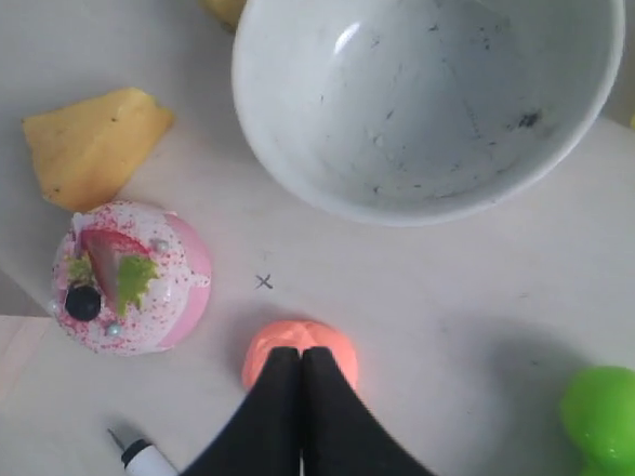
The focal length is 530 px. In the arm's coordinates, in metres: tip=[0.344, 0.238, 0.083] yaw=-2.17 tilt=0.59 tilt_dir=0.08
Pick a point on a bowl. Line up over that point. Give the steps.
Bowl: at (397, 113)
Spot straight below the gripper: (393, 345)
Gap right in the image ≈ 0.001 m
Gap up in the image ≈ 0.095 m
Image right, in the arm's axes = (cos(yaw), sin(yaw)) = (cos(-2.17), sin(-2.17)) = (-0.564, -0.826)
Image up, in the arm's axes = (-sin(yaw), cos(yaw)) = (0.826, -0.564)
Move = gap right · image right + gap up · image up = 0.001 · (-0.564, -0.826) + 0.095 · (0.826, -0.564) = (0.078, -0.054) m
Target = tip + move = (0.344, 0.238) + (0.078, -0.054) = (0.422, 0.184) m
Length of the move = √(0.078² + (-0.054)²) = 0.095 m
Lined up to begin with (within 0.02 m)? 0.095 ≥ 0.02, so no
